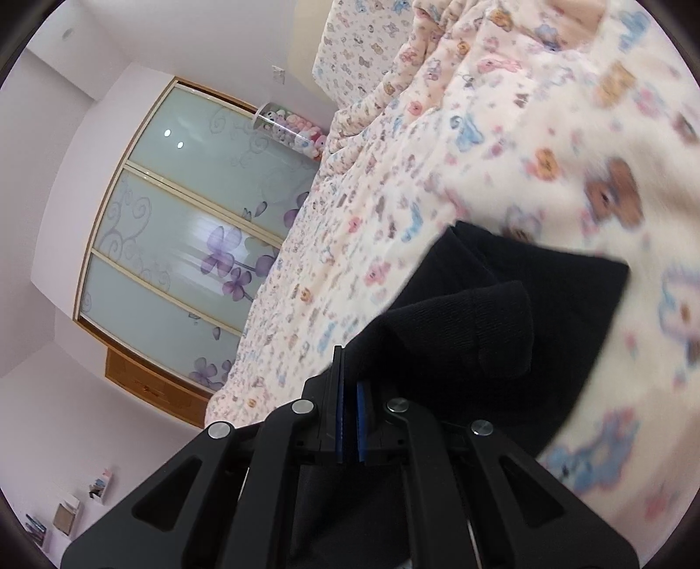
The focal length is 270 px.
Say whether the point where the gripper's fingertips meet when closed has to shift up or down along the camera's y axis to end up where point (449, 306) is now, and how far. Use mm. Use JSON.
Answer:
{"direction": "up", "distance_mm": 28}

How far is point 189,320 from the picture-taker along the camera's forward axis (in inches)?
80.07

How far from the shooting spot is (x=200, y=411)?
2.741m

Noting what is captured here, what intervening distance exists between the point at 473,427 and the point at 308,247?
0.700 m

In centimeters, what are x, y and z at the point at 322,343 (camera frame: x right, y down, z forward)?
(-3.7, 7.3, 32.9)

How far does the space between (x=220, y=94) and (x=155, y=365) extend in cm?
253.5

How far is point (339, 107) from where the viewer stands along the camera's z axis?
0.876 meters

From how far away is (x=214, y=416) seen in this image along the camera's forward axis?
3.258ft

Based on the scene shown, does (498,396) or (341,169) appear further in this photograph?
(341,169)

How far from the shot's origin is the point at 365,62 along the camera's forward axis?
0.570 metres

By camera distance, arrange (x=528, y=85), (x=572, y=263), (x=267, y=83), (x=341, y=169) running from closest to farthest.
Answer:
1. (x=572, y=263)
2. (x=528, y=85)
3. (x=341, y=169)
4. (x=267, y=83)

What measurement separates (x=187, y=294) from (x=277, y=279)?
4.724 feet

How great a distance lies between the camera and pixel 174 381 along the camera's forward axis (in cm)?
204.8

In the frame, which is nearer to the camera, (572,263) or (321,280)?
(572,263)

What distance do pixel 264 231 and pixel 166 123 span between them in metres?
1.405

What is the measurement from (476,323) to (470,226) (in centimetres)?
8.6

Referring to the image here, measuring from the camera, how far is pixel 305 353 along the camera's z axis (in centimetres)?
36.9

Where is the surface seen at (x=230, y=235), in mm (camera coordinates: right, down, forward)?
(-976, -396, 1995)

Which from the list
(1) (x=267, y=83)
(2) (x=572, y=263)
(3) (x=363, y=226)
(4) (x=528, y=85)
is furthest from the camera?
(1) (x=267, y=83)

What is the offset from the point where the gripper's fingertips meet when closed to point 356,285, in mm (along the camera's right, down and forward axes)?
(4, -36, 183)

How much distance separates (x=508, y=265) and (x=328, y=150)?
40.33 inches

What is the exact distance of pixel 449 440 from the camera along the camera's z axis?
2.62 inches

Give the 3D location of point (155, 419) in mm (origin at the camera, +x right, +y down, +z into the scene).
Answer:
(-2512, 1726, 2437)

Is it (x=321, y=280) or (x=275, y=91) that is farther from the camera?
(x=275, y=91)

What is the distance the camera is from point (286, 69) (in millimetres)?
1125

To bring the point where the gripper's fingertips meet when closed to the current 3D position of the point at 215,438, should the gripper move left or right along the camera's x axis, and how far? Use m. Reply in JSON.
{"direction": "left", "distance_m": 0.040}

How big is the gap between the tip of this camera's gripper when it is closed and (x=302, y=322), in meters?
0.326
